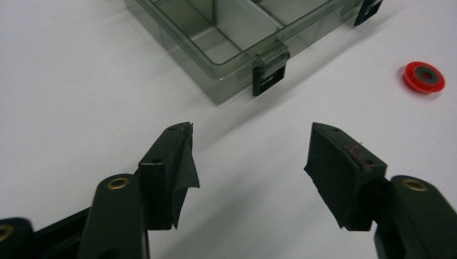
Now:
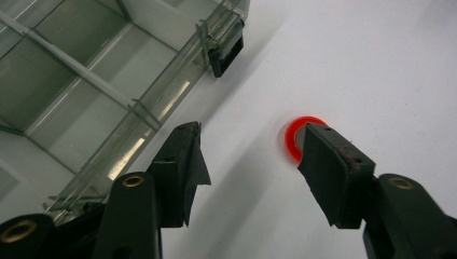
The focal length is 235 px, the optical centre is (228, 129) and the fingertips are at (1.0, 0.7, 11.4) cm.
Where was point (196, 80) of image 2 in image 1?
[337, 26]
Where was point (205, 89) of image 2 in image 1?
[344, 32]
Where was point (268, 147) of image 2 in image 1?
[388, 77]
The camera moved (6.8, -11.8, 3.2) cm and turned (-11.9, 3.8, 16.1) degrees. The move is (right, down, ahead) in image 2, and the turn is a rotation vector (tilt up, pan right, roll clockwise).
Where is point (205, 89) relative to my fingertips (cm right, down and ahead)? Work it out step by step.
In image 1: (344, 32)
Lens distortion: small
Corrected for the turn = (344, 32) rotated by (11.9, -3.8, -16.1) degrees = (298, -58)
Parallax in y = -58 - 89 = -147 px
Pixels from centre = -58 - 129 = -187 px
Depth = (focal length * move down - pixels from centre * move ahead) / parallax = (235 * (-11.8) - (-187) * 3.2) / (-147) = (-2773 - (-598.4)) / (-147) = -2174.6 / (-147) = 14.8 cm
Right of the camera = (x - centre x) * depth / focal length = (205 - 228) * 14.8 / 235 = -1.4 cm
Down from the camera = (y - centre y) * depth / focal length = (89 - 129) * 14.8 / 235 = -2.5 cm
Offset = (right, down, depth) - fingertips = (-1.4, -2.5, 14.8) - (1.0, 0.7, 11.4) = (-2.4, -3.2, 3.4) cm
Would closing now pinch that exact spot? no
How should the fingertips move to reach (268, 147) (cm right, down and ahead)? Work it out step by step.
In image 1: (388, 77)
Lens distortion: small
Corrected for the turn = (388, 77) rotated by (11.9, -3.8, -16.1) degrees = (351, -17)
Parallax in y = -17 - 147 = -164 px
Pixels from centre = -17 - 129 = -146 px
Depth = (focal length * move down - pixels from centre * move ahead) / parallax = (235 * (-11.8) - (-146) * 3.2) / (-164) = (-2773 - (-467.2)) / (-164) = -2305.8 / (-164) = 14.1 cm
Right of the camera = (x - centre x) * depth / focal length = (268 - 228) * 14.1 / 235 = 2.4 cm
Down from the camera = (y - centre y) * depth / focal length = (147 - 129) * 14.1 / 235 = 1.1 cm
Offset = (right, down, depth) - fingertips = (2.4, 1.1, 14.1) - (1.0, 0.7, 11.4) = (1.4, 0.4, 2.7) cm
Would closing now pinch that exact spot? no
